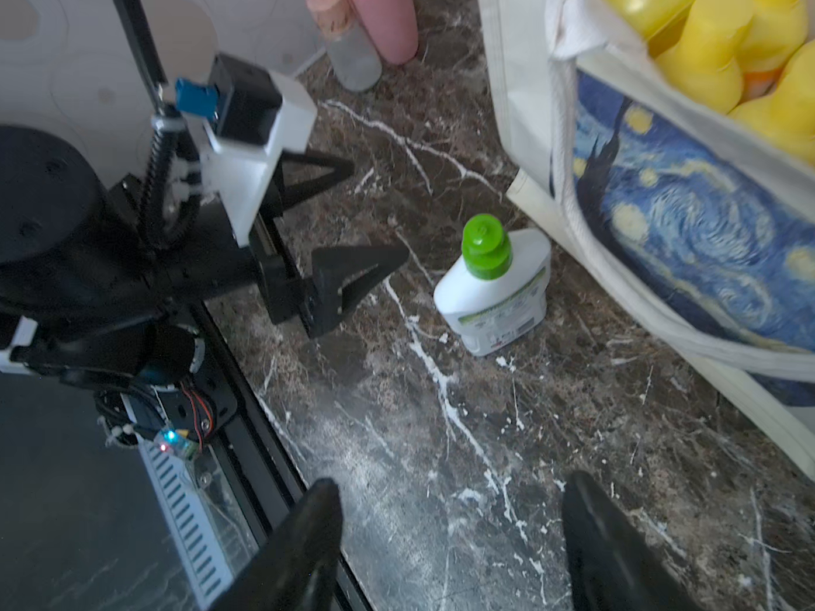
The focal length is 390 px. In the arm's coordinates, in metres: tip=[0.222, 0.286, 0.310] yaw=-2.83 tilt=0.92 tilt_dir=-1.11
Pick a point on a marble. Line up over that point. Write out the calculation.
Marble: at (451, 440)
Going straight down, the gripper lands at: (515, 478)
Error right in the picture ≈ -0.058 m
Error up in the picture ≈ 0.030 m
Picture right, in the arm's axes = (cos(yaw), sin(yaw)) = (cos(-2.83), sin(-2.83)) = (-0.952, -0.307)
Picture up, in the arm's axes = (-sin(yaw), cos(yaw)) = (0.307, -0.952)
Move = error right · picture right + error up · picture up = -0.058 · (-0.952, -0.307) + 0.030 · (0.307, -0.952) = (0.064, -0.011) m
Goal = tip + move = (0.222, 0.286) + (0.064, -0.011) = (0.286, 0.275) m
Distance to move = √(0.064² + (-0.011)²) = 0.065 m
Lined up already (within 0.02 m)? 0.065 ≥ 0.02, so no
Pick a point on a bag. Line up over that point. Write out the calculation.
Bag: at (786, 279)
Going straight down, the gripper lands at: (515, 478)
Error right in the picture ≈ 0.159 m
Error up in the picture ≈ 0.093 m
Picture right, in the arm's axes = (cos(yaw), sin(yaw)) = (cos(-2.83), sin(-2.83)) = (-0.952, -0.307)
Picture up, in the arm's axes = (-sin(yaw), cos(yaw)) = (0.307, -0.952)
Move = error right · picture right + error up · picture up = 0.159 · (-0.952, -0.307) + 0.093 · (0.307, -0.952) = (-0.123, -0.137) m
Goal = tip + move = (0.222, 0.286) + (-0.123, -0.137) = (0.099, 0.149) m
Distance to move = √((-0.123)² + (-0.137)²) = 0.184 m
Lined up already (within 0.02 m)? 0.184 ≥ 0.02, so no
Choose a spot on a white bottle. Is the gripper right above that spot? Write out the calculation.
White bottle: at (490, 294)
Going straight down, the gripper lands at: (515, 478)
Error right in the picture ≈ -0.001 m
Error up in the picture ≈ 0.103 m
Picture right, in the arm's axes = (cos(yaw), sin(yaw)) = (cos(-2.83), sin(-2.83)) = (-0.952, -0.307)
Picture up, in the arm's axes = (-sin(yaw), cos(yaw)) = (0.307, -0.952)
Move = error right · picture right + error up · picture up = -0.001 · (-0.952, -0.307) + 0.103 · (0.307, -0.952) = (0.033, -0.098) m
Goal = tip + move = (0.222, 0.286) + (0.033, -0.098) = (0.255, 0.188) m
Distance to move = √(0.033² + (-0.098)²) = 0.103 m
Lined up (within 0.02 m)? 0.103 ≥ 0.02, so no
